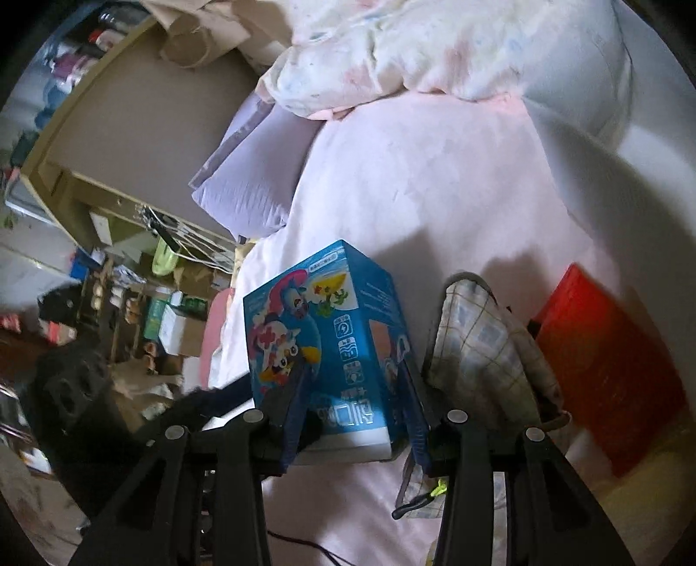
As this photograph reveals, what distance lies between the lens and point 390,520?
0.131m

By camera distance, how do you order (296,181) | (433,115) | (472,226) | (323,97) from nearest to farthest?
(472,226) → (433,115) → (323,97) → (296,181)

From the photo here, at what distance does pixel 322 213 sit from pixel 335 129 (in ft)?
0.405

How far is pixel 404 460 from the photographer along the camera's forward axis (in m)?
0.141

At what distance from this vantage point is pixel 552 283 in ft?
0.379

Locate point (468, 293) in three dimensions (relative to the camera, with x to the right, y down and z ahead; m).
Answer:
(0.045, -0.002, 0.098)

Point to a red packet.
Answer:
(609, 365)

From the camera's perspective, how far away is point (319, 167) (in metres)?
0.261

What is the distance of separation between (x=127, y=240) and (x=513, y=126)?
121.0cm

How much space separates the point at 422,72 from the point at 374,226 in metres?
0.144

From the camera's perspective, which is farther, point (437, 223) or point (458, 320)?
point (437, 223)

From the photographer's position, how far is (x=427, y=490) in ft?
0.292

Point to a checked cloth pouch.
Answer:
(486, 343)

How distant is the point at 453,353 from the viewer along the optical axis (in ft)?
0.327

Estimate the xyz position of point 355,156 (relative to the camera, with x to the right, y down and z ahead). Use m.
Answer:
(0.002, -0.131, 0.226)

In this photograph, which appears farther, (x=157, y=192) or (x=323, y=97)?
(x=157, y=192)

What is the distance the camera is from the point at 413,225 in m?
0.175

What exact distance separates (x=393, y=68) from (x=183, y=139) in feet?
1.166

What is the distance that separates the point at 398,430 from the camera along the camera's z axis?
0.102 m
